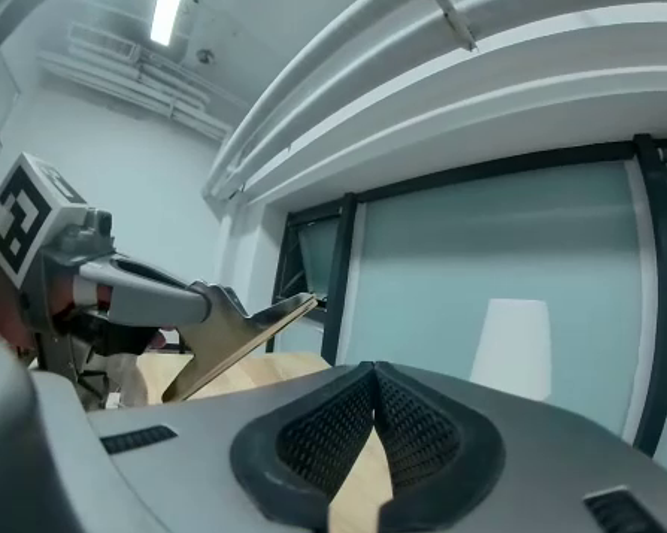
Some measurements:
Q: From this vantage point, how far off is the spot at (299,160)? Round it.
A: Approximately 5 feet.
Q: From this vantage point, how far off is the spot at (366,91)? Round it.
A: Approximately 3 feet.
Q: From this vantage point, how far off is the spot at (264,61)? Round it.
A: Approximately 6 feet.
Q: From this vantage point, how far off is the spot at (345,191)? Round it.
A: Approximately 5 feet.
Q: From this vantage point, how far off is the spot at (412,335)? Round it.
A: Approximately 4 feet.
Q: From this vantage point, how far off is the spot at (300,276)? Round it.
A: Approximately 8 feet.
